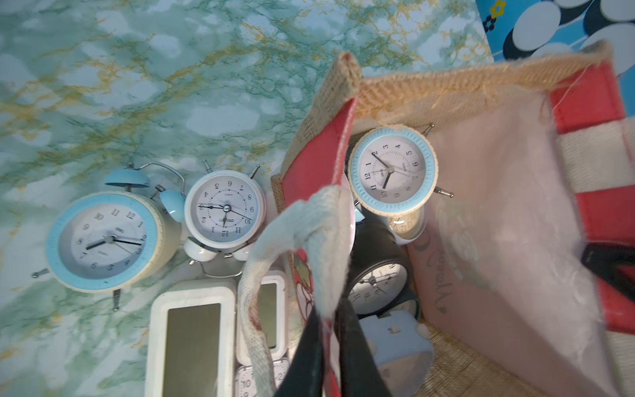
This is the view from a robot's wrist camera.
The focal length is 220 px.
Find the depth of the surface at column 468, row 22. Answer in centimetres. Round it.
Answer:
Approximately 47 cm
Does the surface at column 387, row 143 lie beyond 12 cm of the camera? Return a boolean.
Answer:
True
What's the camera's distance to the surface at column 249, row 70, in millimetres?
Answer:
Approximately 304 mm
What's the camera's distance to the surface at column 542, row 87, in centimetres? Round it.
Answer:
Approximately 15 cm
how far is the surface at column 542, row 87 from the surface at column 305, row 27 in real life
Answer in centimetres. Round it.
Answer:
Approximately 31 cm
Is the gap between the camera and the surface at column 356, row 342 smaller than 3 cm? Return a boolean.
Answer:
False
